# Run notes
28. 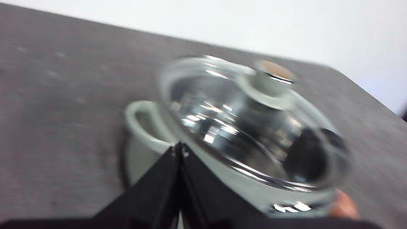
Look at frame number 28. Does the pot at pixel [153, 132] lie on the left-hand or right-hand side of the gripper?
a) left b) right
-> a)
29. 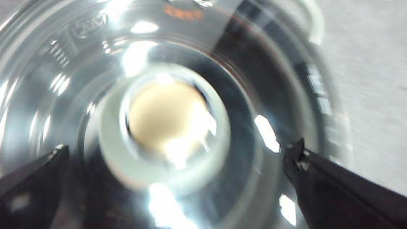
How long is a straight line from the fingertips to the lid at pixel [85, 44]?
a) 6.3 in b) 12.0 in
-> a)
